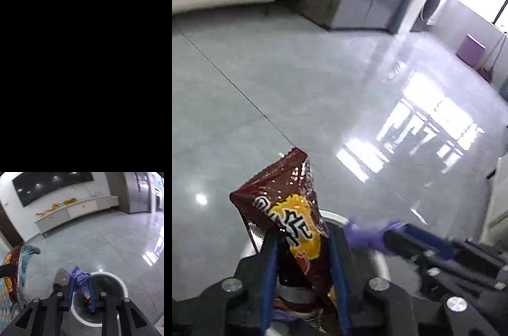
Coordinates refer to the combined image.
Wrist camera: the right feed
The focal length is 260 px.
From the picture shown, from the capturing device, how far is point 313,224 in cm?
11.8

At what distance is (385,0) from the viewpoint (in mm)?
1847

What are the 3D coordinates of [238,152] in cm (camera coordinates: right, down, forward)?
(-32.4, -5.1, 78.7)

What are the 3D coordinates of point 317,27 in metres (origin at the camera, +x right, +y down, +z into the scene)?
(-0.141, -1.039, 1.713)

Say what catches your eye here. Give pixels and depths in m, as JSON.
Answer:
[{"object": "grey tiled floor", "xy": [207, 103], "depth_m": 0.859}, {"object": "dark red snack bag", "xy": [283, 196], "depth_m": 0.126}]

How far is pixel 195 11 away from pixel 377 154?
58.18 inches

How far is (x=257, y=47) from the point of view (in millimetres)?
1229

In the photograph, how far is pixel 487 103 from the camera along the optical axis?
2.336m

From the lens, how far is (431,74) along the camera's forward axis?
1.992 metres

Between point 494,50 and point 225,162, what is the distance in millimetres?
3557

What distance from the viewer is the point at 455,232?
3.177 feet

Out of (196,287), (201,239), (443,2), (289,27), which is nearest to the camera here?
(196,287)

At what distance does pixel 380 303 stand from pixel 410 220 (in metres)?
0.884

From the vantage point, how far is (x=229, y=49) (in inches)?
44.69

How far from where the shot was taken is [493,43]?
2741 millimetres

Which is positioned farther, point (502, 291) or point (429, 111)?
point (429, 111)

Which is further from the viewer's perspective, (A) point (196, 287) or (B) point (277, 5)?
(B) point (277, 5)

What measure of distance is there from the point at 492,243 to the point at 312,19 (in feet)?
5.948
